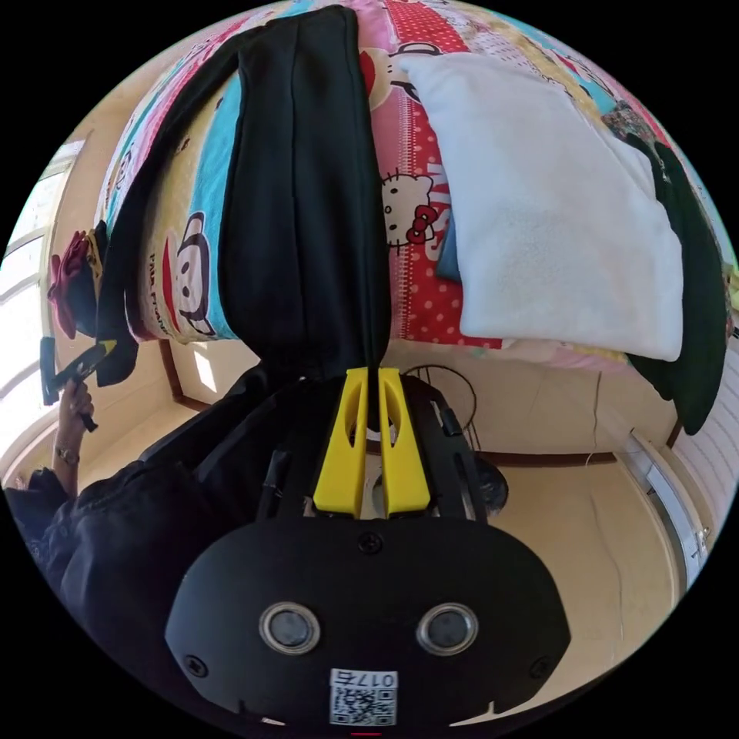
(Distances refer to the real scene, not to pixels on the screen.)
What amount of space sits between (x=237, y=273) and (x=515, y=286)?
1.009 ft

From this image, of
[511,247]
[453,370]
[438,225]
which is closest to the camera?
[511,247]

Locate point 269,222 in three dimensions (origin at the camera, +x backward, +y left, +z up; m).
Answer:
(-0.195, 0.117, 0.181)

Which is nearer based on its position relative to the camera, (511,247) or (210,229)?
(511,247)

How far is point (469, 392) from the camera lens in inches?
38.62

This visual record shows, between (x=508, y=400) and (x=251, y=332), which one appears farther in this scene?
(x=508, y=400)

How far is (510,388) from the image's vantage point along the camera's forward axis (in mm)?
933

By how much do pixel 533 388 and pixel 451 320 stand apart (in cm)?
101.9

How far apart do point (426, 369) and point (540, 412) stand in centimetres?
71.9

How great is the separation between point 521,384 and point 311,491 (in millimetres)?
1153

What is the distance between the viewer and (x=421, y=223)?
182mm

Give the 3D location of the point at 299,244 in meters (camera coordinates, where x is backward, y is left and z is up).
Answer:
(-0.202, 0.077, 0.147)

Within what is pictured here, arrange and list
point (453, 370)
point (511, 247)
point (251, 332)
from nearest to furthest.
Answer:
point (511, 247), point (251, 332), point (453, 370)

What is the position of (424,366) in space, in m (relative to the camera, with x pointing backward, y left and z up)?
(-0.967, -0.253, 0.059)

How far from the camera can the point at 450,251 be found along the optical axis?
175 millimetres

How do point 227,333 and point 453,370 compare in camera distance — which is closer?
point 227,333

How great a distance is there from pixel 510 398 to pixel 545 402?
231 mm

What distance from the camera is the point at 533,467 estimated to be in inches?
41.28

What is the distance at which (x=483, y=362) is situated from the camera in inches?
35.86

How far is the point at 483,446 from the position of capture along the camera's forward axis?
43.44 inches

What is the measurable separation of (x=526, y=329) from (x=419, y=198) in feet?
0.548

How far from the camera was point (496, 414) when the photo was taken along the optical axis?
1.007 meters

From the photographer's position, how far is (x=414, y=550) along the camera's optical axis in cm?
4.2
